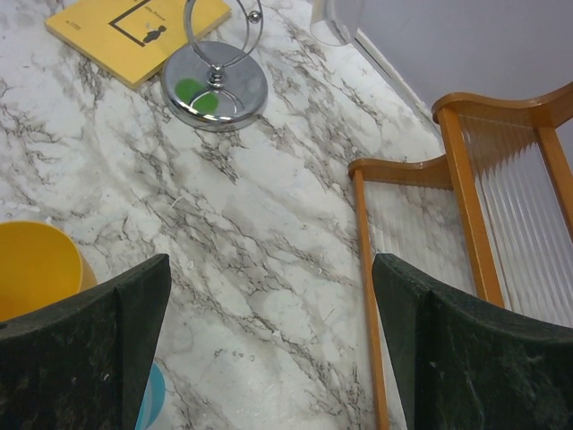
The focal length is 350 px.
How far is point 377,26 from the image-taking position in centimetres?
60.3

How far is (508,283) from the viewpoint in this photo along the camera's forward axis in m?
0.488

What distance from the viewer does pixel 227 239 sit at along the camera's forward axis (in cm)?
41.8

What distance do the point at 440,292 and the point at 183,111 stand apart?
0.435 metres

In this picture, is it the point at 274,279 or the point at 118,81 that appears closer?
the point at 274,279

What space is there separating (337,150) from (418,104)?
0.653ft

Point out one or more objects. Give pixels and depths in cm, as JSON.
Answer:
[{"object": "yellow booklet", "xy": [134, 26], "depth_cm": 49.0}]

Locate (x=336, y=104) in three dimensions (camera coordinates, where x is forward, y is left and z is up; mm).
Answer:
(543, -74, 173)

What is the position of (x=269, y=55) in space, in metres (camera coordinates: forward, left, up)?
(0.549, 0.030, 0.251)

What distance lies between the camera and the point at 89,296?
0.319ft

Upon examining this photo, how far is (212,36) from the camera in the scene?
0.536 metres

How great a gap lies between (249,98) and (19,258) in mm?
341

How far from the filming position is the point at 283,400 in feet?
1.198

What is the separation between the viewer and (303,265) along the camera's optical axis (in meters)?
0.428

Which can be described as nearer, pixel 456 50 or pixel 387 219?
pixel 387 219

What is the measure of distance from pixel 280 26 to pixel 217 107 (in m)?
0.220

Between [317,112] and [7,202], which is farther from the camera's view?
[317,112]

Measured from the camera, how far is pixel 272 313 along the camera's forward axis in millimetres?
397
